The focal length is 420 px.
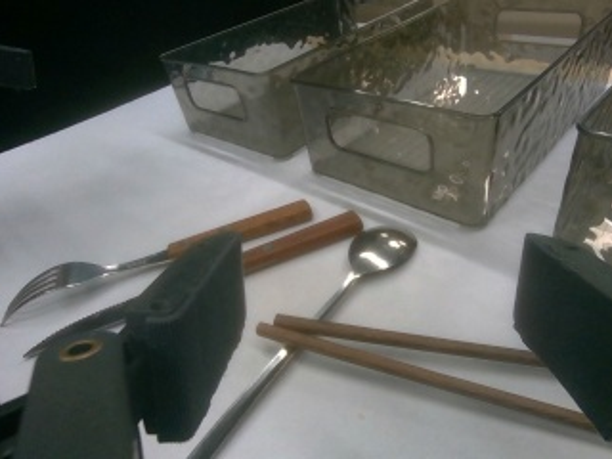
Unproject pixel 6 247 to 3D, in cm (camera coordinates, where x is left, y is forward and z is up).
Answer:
(22.6, 33.4, -1.4)

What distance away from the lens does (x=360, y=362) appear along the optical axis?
0.617 feet

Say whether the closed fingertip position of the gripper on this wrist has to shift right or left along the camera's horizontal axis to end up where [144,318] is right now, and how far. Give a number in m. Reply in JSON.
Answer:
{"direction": "left", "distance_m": 0.044}

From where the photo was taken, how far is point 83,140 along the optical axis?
0.476 m

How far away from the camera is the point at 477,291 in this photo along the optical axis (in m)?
0.214

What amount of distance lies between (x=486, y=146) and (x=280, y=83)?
176 mm

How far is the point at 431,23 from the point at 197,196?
27.3cm

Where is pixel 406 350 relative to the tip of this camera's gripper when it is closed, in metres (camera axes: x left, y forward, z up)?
(-0.030, 0.085, -0.052)

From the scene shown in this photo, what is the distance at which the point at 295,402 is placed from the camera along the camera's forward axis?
18.7 centimetres

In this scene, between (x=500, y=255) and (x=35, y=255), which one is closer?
(x=500, y=255)

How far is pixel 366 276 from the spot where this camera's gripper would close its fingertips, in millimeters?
130

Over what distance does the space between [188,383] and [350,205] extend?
0.236m

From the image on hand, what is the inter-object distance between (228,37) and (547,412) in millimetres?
445

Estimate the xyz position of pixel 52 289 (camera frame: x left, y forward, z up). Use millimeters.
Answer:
(151, 262, -36)

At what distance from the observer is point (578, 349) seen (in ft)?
0.241

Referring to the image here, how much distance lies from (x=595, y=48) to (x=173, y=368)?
363 millimetres

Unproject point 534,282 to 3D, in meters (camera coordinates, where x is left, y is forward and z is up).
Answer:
(-0.050, 0.086, -0.011)

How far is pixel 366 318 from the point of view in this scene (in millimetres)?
216

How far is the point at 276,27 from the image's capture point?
0.490m

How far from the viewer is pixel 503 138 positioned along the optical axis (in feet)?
0.723

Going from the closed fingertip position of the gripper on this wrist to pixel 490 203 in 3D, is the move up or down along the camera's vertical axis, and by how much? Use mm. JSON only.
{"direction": "up", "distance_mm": 22}

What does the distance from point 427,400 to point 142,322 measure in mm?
146

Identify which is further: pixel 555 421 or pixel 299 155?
pixel 299 155

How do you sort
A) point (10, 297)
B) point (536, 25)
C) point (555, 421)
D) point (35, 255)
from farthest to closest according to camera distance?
point (536, 25)
point (35, 255)
point (10, 297)
point (555, 421)

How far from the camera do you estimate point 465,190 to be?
0.771 ft

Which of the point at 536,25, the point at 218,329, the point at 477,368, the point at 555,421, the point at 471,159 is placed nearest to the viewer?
the point at 218,329

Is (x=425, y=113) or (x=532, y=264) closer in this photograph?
(x=532, y=264)
